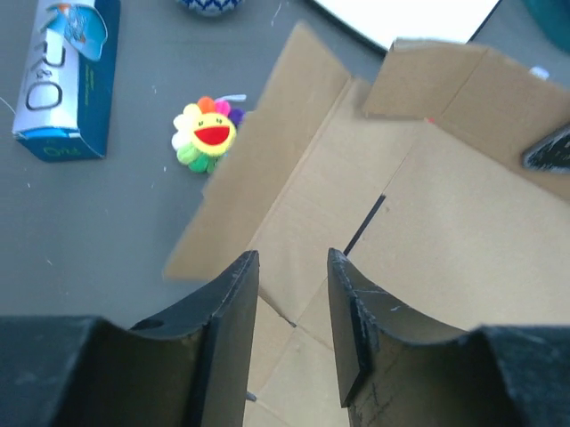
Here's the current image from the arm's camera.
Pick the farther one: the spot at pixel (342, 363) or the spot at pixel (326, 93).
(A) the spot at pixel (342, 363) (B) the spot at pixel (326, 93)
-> (B) the spot at pixel (326, 93)
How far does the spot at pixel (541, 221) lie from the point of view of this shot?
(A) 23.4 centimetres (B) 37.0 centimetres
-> (A) 23.4 centimetres
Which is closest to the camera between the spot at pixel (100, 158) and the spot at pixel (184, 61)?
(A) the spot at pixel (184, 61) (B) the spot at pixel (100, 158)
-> (B) the spot at pixel (100, 158)
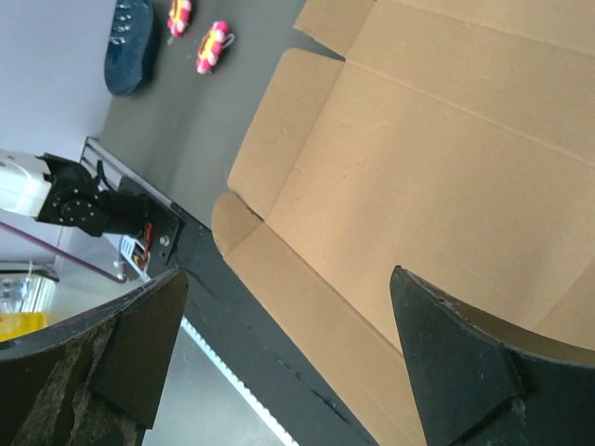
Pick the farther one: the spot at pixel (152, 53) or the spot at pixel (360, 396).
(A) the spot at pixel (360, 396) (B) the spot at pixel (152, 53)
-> (B) the spot at pixel (152, 53)
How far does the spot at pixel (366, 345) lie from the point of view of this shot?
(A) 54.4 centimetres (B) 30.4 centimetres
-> (B) 30.4 centimetres
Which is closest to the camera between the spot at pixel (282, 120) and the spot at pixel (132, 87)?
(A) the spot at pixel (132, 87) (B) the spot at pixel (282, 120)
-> (B) the spot at pixel (282, 120)
